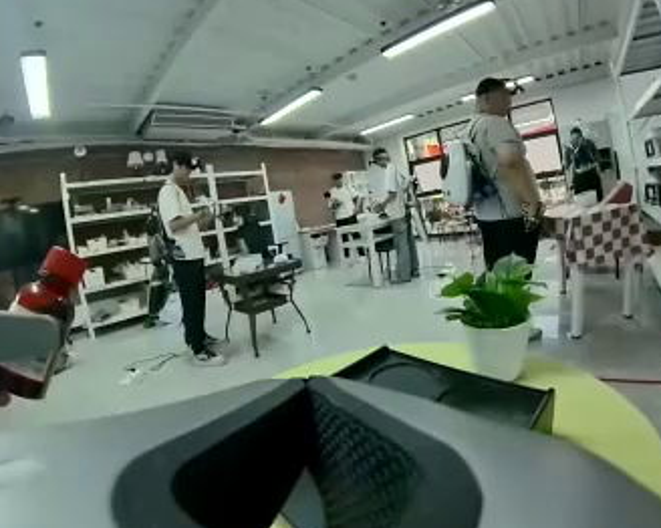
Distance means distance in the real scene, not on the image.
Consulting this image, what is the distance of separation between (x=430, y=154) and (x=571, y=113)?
236.2 centimetres

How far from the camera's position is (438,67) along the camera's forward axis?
3.519m

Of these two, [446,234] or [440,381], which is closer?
[440,381]

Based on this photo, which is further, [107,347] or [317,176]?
[317,176]

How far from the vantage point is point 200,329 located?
2143mm

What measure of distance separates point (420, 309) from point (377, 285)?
968 mm

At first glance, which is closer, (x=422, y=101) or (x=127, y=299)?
(x=127, y=299)

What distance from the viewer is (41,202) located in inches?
111.06

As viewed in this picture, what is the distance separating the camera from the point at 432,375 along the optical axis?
0.370 meters

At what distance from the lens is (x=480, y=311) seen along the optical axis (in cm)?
42.1

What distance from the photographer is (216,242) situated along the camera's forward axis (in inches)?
165.55

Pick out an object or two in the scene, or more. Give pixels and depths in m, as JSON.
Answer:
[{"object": "box", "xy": [452, 383], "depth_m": 0.342}]

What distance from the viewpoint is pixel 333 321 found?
2.712 m

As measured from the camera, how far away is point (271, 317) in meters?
2.997

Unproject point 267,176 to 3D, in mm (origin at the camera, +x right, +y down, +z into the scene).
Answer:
(-1047, -1446, 4798)

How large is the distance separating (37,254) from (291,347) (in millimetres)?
3276

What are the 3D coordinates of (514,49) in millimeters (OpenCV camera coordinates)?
(2451, -2693, 3049)

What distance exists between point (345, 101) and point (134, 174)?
10.913ft
